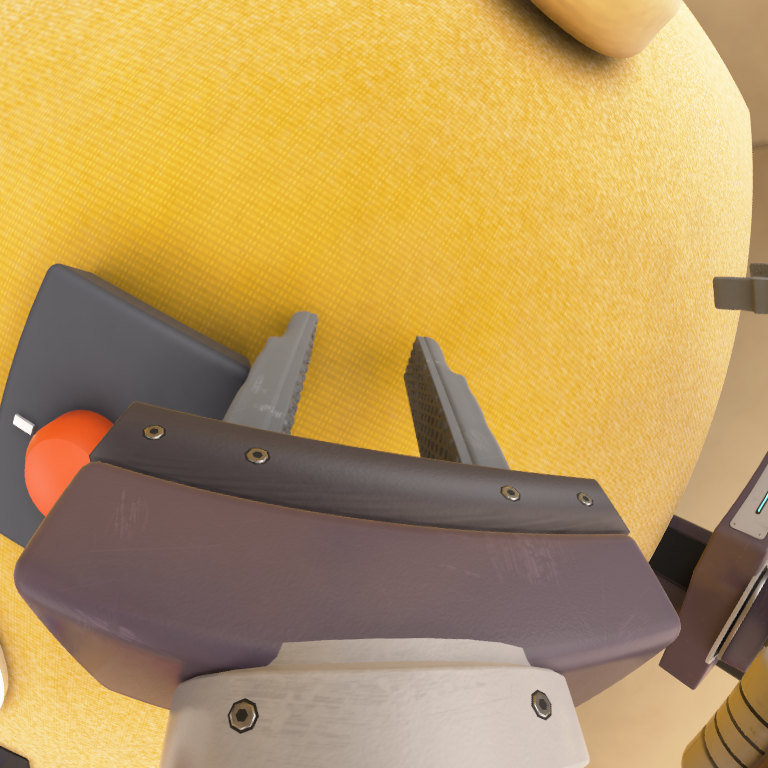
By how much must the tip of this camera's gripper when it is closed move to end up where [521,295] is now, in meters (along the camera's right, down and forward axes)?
(0.099, -0.040, 0.051)

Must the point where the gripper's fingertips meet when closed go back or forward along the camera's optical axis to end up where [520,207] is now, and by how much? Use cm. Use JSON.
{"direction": "forward", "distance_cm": 4.1}

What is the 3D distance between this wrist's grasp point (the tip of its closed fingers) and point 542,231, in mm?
154

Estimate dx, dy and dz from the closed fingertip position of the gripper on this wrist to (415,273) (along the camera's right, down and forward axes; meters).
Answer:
(0.028, -0.043, 0.023)

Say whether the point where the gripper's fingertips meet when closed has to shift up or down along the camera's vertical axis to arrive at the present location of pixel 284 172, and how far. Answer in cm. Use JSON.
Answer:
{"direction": "up", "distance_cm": 9.0}

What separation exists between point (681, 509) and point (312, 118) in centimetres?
150.5

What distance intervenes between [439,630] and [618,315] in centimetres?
31.1

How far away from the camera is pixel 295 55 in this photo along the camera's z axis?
0.160 m

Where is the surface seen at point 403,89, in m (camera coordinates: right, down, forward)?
(0.012, -0.175, 0.185)

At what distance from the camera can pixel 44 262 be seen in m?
0.135

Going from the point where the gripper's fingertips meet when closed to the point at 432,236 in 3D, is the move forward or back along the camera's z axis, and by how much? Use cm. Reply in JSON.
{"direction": "forward", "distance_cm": 2.3}

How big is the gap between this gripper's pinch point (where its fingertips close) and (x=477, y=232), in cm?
10.5

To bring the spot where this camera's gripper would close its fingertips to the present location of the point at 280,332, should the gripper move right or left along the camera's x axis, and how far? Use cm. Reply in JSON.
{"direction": "left", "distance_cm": 4.1}

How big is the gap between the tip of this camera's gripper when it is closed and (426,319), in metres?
0.049

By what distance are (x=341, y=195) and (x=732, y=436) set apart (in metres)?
1.496

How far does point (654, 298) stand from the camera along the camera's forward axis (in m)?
0.295

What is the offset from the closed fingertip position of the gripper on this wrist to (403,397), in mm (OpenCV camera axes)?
(21, 25, 33)

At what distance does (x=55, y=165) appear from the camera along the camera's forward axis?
4.97 inches

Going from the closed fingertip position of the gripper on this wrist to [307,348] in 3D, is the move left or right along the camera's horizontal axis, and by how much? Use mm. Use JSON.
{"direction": "left", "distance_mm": 18}

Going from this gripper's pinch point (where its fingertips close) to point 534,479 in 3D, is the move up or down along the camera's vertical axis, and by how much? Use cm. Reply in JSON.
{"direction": "down", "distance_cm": 3.9}
